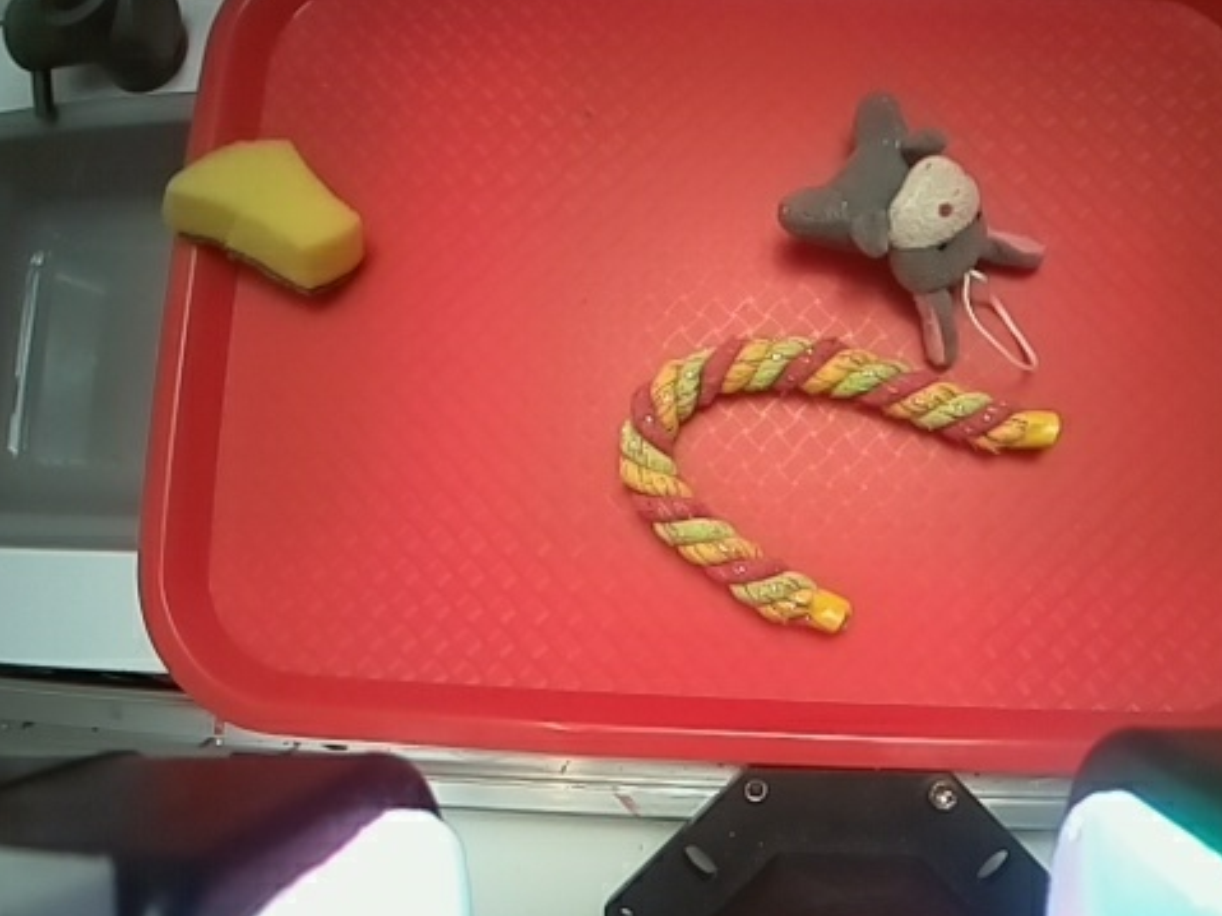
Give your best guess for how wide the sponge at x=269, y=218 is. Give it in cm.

5 cm

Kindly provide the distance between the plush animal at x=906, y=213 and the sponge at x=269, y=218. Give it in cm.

Just about 24 cm.

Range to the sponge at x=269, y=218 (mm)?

309 mm, roughly.

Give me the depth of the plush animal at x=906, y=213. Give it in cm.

31 cm.

